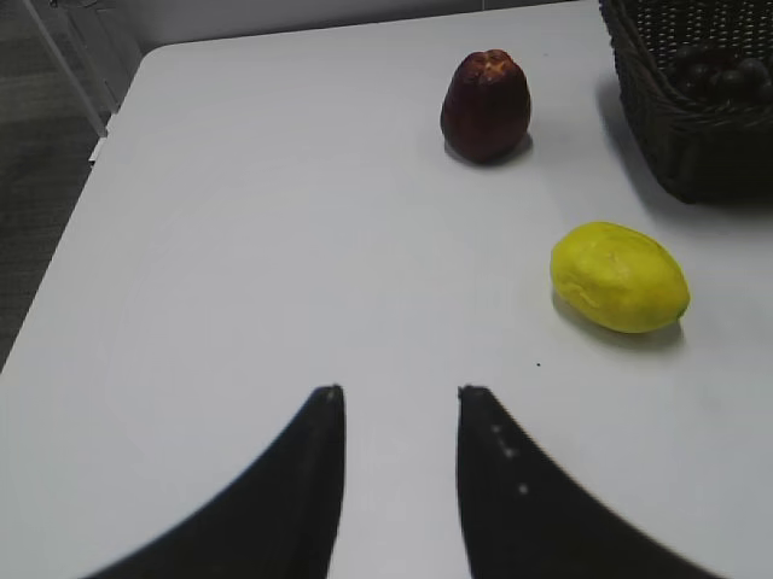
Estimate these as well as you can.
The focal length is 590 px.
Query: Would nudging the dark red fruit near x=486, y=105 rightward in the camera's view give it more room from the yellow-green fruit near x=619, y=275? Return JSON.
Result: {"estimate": "no"}
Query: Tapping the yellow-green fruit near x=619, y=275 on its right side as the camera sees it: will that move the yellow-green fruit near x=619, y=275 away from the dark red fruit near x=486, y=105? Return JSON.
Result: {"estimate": "no"}
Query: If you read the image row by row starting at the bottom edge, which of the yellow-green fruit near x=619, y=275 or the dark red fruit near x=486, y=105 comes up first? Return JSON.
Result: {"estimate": "the yellow-green fruit"}
